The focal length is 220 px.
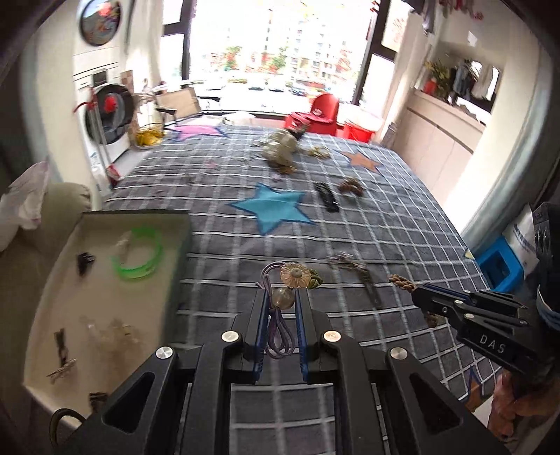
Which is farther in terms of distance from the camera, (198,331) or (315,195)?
(315,195)

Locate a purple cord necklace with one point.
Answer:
[278, 336]

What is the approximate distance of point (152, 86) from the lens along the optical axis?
1321 mm

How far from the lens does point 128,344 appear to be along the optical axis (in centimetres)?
16.6

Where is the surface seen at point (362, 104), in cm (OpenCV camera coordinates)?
(84.2, -142.5, 184.7)

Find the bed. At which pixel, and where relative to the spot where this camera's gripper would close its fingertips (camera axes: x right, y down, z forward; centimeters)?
(385, 224), offset (18.9, -6.2, 23.3)

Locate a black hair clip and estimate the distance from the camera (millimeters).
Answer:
[327,196], 385 millimeters

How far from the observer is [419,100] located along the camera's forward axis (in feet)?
4.63

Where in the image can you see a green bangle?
(138, 256)

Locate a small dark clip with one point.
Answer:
[85, 261]

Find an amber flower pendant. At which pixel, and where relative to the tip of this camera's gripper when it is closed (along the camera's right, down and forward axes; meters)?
(296, 275), offset (0.009, -0.013, 0.002)

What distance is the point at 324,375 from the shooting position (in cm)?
6.7

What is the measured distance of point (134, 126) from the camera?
4.922 ft

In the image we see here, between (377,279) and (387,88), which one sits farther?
(387,88)

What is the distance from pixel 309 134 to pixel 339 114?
1.60 metres

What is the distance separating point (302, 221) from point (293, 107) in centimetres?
210.5

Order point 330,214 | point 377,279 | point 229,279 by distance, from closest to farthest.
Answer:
point 229,279 < point 377,279 < point 330,214

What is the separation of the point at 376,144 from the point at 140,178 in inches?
85.65

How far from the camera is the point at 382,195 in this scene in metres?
0.43

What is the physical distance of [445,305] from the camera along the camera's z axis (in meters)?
0.13

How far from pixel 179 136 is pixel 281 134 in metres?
0.30

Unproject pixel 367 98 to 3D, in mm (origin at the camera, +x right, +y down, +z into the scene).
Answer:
(891, -1477, 1787)

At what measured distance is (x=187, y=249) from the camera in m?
0.26
